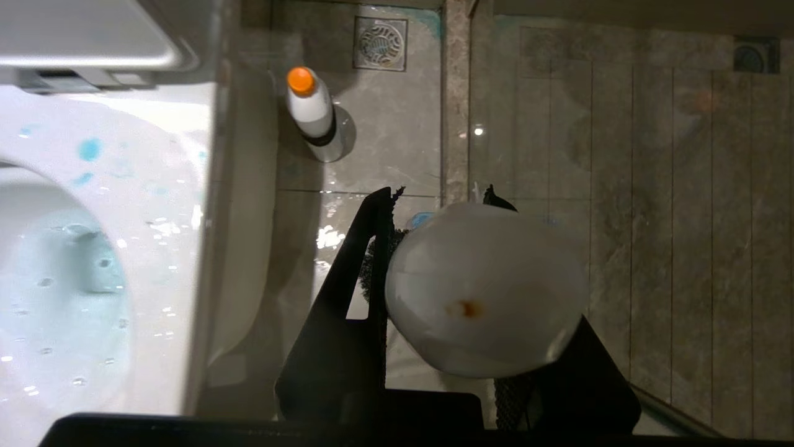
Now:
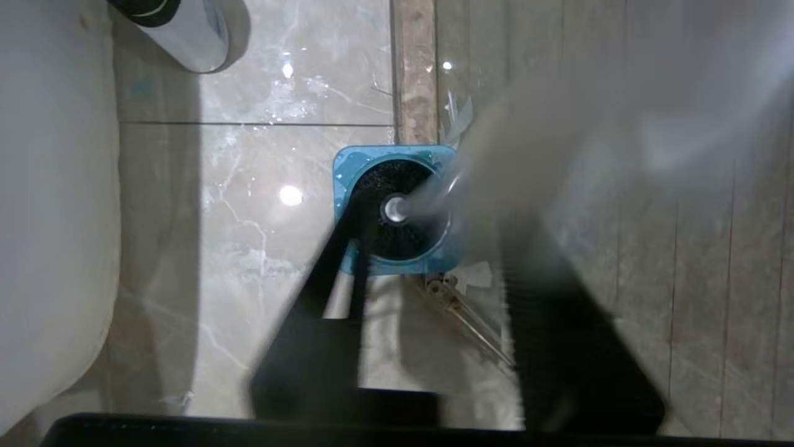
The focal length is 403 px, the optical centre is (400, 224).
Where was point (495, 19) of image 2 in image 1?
[505, 134]
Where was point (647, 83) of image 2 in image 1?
[607, 175]
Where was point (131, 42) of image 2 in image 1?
[289, 145]
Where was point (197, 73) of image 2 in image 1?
[324, 162]
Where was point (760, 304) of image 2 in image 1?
[697, 331]
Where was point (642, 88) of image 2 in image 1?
[603, 178]
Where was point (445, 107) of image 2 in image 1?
[473, 189]
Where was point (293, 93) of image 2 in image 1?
[379, 175]
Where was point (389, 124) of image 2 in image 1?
[437, 196]
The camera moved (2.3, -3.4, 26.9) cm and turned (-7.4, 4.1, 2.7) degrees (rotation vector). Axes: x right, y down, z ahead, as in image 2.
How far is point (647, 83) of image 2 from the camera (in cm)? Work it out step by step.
Same point in image 1: (607, 175)
Lens distortion: small
Without the rotation = (607, 175) rotated by (7.4, -4.1, -2.7) degrees = (573, 115)
Shift in x = 573 - 647 = -74 px
Pixels from centre = 573 - 400 = 173 px
Depth = (focal length * move right - pixels from centre * move ahead) / shift = (403 * 2.3 - 173 * 26.9) / (-74) = (926.9 - 4653.7) / (-74) = -3726.8 / (-74) = 50.4 cm
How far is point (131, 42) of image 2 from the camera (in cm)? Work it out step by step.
Same point in image 1: (289, 145)
Lens distortion: small
Without the rotation = (289, 145) rotated by (7.4, -4.1, -2.7) degrees = (248, 93)
Shift in x = 248 - 131 = 117 px
Pixels from centre = 248 - 400 = -152 px
Depth = (focal length * move right - pixels from centre * move ahead) / shift = (403 * 2.3 - (-152) * 26.9) / 117 = (926.9 - (-4088.8)) / 117 = 5015.7 / 117 = 42.9 cm
